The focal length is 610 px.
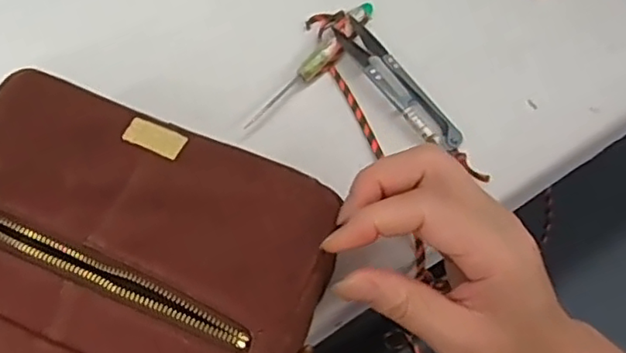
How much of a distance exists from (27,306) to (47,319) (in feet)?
0.033

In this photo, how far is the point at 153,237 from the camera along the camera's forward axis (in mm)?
247

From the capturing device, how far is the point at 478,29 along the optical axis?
0.433 meters

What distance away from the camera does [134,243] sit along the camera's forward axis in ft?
0.801

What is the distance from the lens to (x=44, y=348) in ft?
0.737

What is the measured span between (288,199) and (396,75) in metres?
0.135

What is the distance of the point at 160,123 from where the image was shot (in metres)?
0.281

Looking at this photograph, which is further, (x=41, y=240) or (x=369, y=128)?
(x=369, y=128)

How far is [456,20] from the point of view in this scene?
0.443 m

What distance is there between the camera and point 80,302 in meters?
0.232

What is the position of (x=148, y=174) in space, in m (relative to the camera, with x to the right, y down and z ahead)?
(-0.072, -0.001, 0.261)

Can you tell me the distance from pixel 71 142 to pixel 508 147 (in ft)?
0.917

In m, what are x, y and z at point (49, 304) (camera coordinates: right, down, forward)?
(-0.105, 0.051, 0.231)

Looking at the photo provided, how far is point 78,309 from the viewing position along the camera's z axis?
0.231 m

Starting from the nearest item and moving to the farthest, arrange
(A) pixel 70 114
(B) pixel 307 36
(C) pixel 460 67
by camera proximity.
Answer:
(A) pixel 70 114 < (B) pixel 307 36 < (C) pixel 460 67

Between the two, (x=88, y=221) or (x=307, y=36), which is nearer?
(x=88, y=221)

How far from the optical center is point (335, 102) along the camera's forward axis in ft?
1.223

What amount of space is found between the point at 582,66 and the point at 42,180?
328 mm

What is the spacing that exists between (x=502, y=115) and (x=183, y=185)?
0.245 meters

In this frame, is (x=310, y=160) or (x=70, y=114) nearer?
(x=70, y=114)

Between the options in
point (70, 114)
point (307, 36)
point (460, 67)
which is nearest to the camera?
point (70, 114)

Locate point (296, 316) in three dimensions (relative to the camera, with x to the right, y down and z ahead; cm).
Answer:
(-0.7, 5.9, 25.3)
